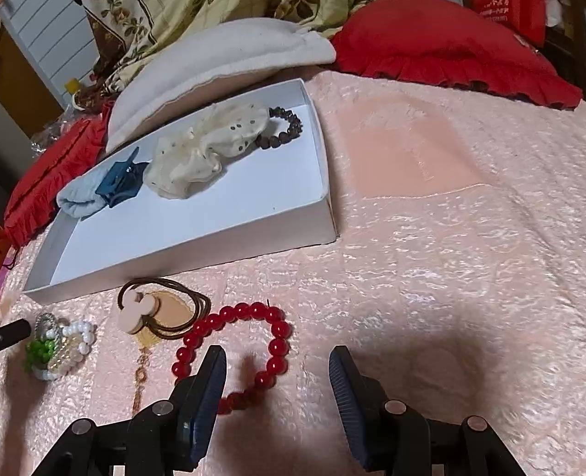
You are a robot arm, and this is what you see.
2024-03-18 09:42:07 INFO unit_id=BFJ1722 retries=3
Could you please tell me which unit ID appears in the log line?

The unit ID in the log line is BFJ1722.

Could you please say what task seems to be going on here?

The gripper seems to be sorting small accessories, perhaps into the white tray.

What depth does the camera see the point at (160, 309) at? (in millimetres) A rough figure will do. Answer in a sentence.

The range from the camera to the point at (160, 309) is 170 mm.

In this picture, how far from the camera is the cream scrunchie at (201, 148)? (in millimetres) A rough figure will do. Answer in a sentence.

In this image, the depth of the cream scrunchie at (201, 148) is roughly 228 mm.

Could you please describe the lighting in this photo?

Soft and fairly dim

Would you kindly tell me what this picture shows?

Black gripper fingers are over a pale pink patterned cover with a red beaded bracelet, other small accessories and a white tray holding fabric items, with red and cream cushions behind.

